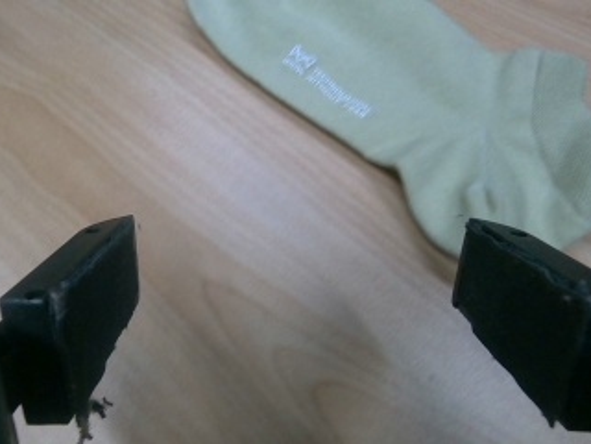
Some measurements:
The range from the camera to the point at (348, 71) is 167 millimeters.
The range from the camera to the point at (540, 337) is 74 millimeters.
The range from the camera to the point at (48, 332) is 59 millimeters.
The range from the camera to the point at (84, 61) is 164 millimeters.
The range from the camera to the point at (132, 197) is 138 millimeters.
